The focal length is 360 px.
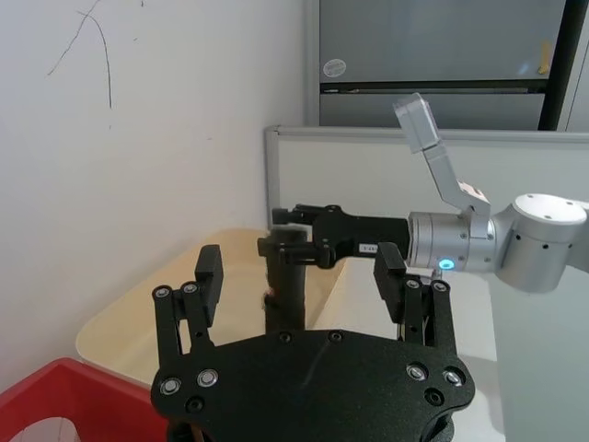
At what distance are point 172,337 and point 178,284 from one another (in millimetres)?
450

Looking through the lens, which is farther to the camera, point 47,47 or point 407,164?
point 407,164

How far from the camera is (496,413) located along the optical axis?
38.8cm

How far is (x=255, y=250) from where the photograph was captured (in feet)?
2.189

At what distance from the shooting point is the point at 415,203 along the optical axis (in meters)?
0.801

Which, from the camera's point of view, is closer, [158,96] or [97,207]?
[97,207]

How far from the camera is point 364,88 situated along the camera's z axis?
1024 mm

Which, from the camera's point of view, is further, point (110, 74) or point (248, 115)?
point (248, 115)

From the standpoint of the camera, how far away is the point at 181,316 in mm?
145

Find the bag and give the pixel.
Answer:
(287, 295)

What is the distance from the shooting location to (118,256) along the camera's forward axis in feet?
1.719

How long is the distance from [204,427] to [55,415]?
383 millimetres

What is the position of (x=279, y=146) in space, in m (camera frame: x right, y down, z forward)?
(-0.038, -0.187, 0.870)

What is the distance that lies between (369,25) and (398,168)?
0.449 meters

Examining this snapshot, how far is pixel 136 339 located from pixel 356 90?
0.862m

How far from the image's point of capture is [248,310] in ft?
1.835

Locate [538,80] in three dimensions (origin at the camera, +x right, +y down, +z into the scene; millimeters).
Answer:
(595, -353, 877)

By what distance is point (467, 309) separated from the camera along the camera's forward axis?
556mm
